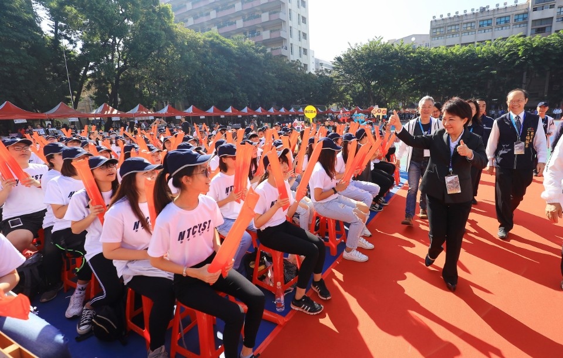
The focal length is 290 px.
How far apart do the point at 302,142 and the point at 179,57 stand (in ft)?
74.0

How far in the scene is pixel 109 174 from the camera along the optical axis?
8.63 feet

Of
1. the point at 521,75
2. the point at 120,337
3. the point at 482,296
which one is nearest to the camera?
the point at 120,337

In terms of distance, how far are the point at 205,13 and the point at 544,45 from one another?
44109mm

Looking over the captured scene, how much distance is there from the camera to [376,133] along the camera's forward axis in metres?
5.65

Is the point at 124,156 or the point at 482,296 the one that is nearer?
the point at 482,296

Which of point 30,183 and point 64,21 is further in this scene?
point 64,21

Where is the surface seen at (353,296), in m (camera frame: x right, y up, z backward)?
(0.73, -1.19, -2.94)

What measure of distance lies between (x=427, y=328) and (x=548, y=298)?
132 centimetres

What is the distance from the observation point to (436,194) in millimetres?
2873

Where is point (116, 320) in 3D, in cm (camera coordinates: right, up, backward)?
(-134, -115, -236)

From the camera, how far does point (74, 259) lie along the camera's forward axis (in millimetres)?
3316

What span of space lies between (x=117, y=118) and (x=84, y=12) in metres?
6.61

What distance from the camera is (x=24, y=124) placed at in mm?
23156

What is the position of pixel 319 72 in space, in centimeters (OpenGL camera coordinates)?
(505, 1418, -3881)

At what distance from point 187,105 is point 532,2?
5023cm

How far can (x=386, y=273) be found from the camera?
3.35 metres

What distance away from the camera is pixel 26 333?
5.40 feet

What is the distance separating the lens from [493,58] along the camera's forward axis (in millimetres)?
29188

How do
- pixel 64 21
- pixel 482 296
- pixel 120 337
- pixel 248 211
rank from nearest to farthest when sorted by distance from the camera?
pixel 248 211, pixel 120 337, pixel 482 296, pixel 64 21

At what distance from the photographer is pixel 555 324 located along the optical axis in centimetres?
244

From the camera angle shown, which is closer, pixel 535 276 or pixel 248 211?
pixel 248 211

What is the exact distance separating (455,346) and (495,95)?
36976mm
